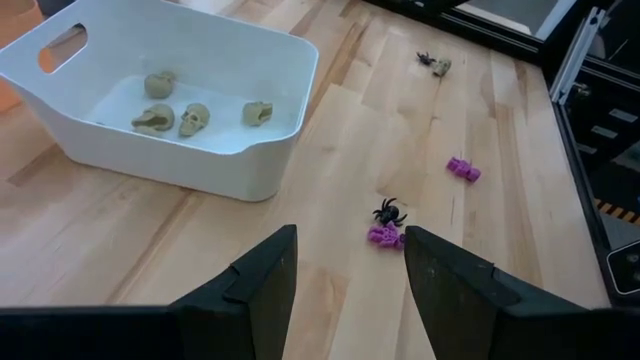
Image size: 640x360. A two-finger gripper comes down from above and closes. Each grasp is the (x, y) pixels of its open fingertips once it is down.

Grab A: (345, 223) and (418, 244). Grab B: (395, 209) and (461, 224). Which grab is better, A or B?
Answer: A

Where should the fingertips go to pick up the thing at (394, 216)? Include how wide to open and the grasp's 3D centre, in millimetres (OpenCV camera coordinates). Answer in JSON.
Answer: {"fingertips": [[350, 227], [411, 237]], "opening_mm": 55, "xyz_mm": [50, 42, 275]}

